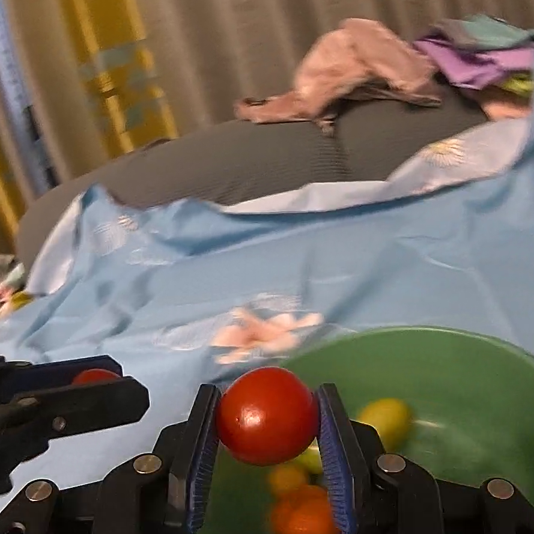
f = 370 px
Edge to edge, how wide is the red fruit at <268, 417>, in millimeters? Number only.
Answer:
31
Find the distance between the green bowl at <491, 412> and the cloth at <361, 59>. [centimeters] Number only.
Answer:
55.9
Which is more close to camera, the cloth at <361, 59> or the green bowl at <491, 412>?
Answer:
green bowl
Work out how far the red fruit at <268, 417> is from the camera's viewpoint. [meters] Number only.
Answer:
0.102
